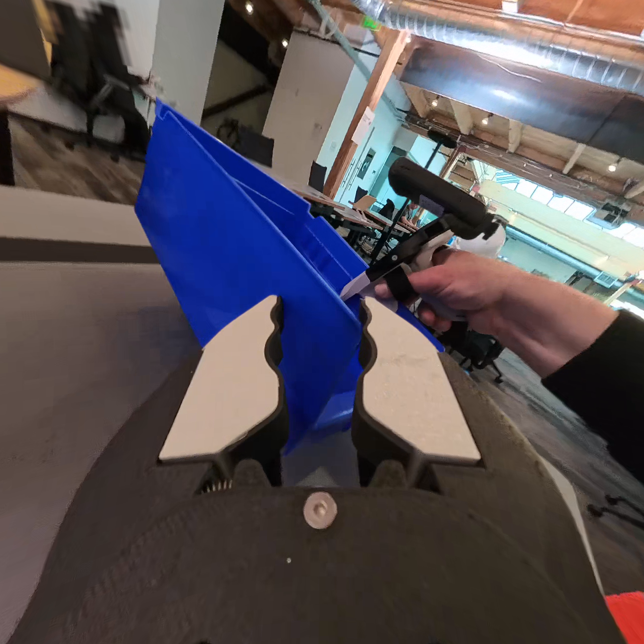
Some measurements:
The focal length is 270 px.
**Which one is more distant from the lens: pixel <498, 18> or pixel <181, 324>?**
Pixel <498, 18>, I'd say.

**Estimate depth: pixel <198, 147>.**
Maybe 7.2 inches.

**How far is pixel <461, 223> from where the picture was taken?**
Roughly 11.0 inches.

